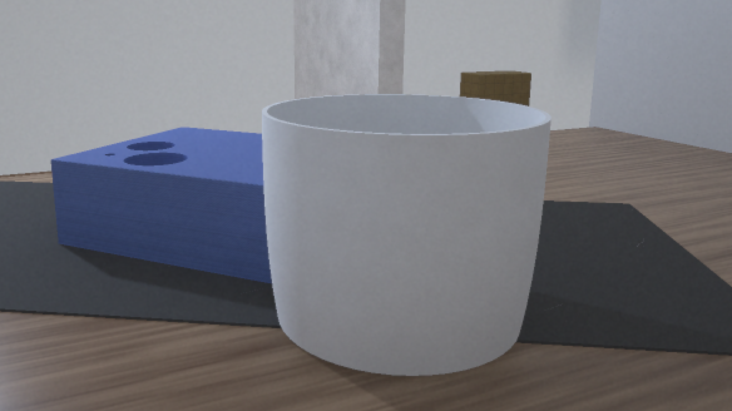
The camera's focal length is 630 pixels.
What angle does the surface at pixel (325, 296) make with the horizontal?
86°.
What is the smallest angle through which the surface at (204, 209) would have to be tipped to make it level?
90°.
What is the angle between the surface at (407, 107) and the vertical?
0°.
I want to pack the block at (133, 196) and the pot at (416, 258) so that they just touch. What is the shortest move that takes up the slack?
0.6 cm.
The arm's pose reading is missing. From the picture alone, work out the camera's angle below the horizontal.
17°.
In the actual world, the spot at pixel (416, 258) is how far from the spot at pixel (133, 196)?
21.0 cm.
